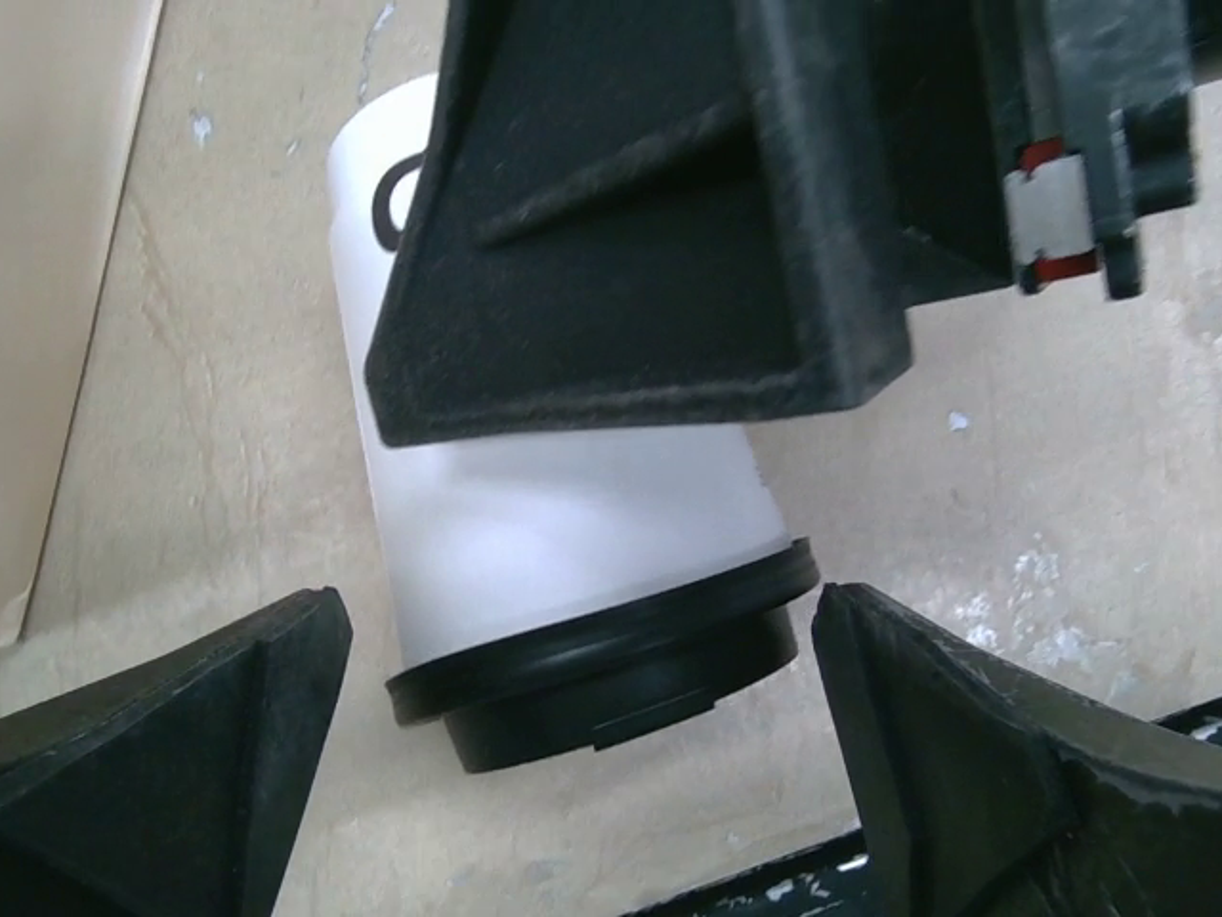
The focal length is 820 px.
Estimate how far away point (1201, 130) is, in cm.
23.0
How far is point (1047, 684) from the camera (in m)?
0.097
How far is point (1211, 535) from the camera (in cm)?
23.0
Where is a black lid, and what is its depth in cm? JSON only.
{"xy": [583, 682], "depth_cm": 11.4}
